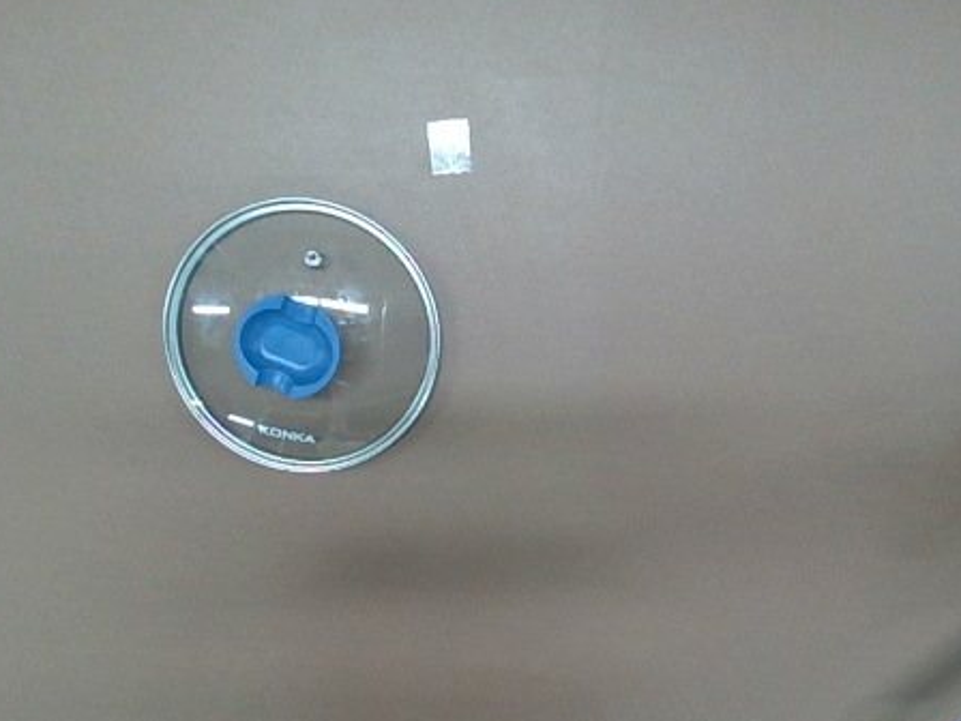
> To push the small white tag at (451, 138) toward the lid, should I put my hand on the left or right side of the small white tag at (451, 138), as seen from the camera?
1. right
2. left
1
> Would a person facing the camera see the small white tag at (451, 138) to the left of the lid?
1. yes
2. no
1
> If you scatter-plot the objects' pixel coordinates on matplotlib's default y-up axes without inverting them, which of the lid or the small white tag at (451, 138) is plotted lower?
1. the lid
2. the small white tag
2
